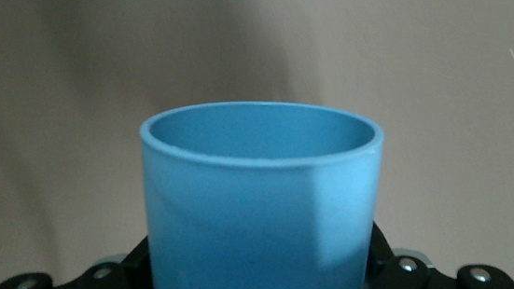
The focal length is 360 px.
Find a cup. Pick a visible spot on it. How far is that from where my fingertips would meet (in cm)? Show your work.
Where the fingertips would meet: pixel (268, 230), depth ≈ 16.4 cm
Cup: pixel (262, 188), depth ≈ 9.1 cm
Ahead = object depth - fingertip depth = 9.1 - 16.4 = -7.3 cm
Right of the fingertips ≈ 0.3 cm
Down from the fingertips ≈ -3.7 cm
Total distance = √(ahead² + right² + down²) = √((-7.3)² + 0.3² + (-3.7)²) = 8.2 cm
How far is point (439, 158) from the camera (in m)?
0.234
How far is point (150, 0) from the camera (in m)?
0.217
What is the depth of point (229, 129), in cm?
16.1
